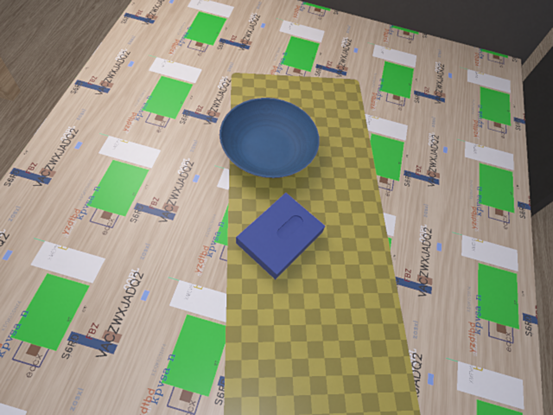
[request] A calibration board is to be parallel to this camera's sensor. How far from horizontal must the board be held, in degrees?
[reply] 30
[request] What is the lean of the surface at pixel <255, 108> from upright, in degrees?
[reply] 39
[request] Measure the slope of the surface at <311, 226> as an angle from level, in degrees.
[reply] 0
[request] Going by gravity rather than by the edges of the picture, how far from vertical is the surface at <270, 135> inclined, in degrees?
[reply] 90
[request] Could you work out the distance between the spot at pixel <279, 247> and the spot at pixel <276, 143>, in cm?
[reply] 20
